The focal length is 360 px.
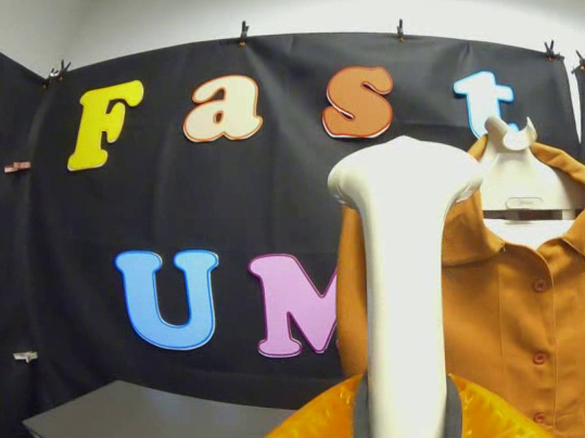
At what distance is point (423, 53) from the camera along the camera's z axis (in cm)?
95.8

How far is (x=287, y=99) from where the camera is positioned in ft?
3.19

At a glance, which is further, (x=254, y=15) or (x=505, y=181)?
(x=254, y=15)

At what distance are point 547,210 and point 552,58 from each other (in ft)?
3.61

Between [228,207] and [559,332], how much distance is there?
2.663ft

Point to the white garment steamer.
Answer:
[403,296]

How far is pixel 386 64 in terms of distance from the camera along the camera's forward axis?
0.96m

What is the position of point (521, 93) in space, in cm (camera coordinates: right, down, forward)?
(70.9, -48.8, 91.4)

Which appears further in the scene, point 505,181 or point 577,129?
point 577,129

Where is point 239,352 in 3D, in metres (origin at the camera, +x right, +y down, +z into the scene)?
(-0.166, 0.403, 0.896)

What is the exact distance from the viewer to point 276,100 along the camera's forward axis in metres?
0.97

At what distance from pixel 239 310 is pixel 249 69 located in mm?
774

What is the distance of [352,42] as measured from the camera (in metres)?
0.98

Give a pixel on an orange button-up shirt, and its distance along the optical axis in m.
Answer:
(566,318), 0.296 m

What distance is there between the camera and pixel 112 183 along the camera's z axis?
3.111 feet

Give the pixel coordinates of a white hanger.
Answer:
[519, 181]

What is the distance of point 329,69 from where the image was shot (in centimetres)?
96.5

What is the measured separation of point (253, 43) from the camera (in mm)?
995

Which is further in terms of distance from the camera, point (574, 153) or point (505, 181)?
point (574, 153)

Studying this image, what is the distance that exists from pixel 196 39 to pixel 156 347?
3.543 feet
